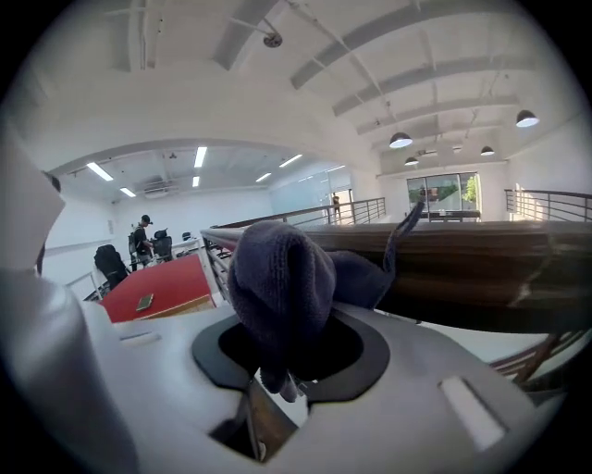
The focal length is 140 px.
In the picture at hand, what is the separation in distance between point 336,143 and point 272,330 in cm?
396.3

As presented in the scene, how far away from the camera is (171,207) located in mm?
4836

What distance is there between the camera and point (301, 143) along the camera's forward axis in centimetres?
230.1

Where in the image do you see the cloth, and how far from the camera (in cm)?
[278,278], 6.9 cm

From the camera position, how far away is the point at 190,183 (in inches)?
196.59

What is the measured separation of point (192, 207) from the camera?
544.3cm

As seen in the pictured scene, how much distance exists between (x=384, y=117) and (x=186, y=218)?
829.8 cm

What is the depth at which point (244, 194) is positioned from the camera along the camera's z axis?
22.474 ft

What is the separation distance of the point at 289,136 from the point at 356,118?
267.3 cm

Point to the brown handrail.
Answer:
(480, 259)

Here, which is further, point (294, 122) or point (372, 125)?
point (372, 125)

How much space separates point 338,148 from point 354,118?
1321 millimetres

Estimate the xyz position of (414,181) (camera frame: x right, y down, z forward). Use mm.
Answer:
(5111, -2304, 4721)

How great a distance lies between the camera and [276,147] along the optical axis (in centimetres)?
200.0

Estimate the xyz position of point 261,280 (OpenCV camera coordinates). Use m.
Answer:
(-0.018, 0.024, 0.069)

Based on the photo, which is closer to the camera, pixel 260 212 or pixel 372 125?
pixel 372 125

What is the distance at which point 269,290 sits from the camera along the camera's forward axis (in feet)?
0.228

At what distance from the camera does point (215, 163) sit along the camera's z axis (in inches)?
185.21

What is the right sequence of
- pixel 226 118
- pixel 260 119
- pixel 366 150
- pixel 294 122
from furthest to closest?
pixel 366 150
pixel 294 122
pixel 260 119
pixel 226 118
